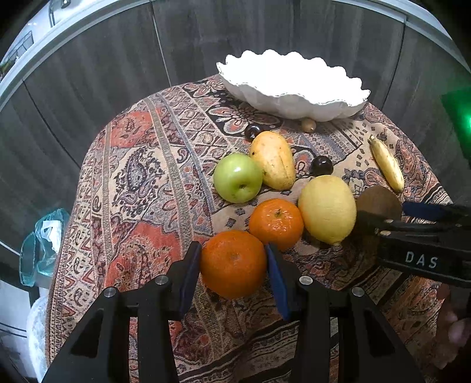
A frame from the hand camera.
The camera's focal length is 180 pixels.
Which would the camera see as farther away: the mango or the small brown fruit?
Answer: small brown fruit
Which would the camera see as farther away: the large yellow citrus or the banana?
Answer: banana
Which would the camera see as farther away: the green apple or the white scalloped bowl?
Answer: white scalloped bowl
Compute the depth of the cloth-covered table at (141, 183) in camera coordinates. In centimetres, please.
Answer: 21.0
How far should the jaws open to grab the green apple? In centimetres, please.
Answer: 4.8
